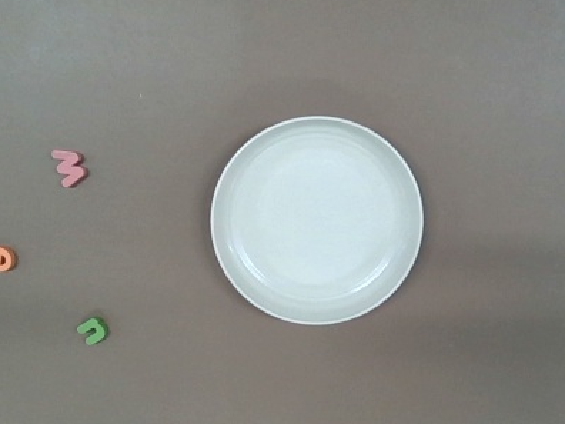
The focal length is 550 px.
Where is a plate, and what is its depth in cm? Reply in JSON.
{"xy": [316, 212], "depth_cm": 53.4}
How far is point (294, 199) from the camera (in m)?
0.531
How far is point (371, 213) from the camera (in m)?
0.533
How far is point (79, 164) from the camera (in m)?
0.528
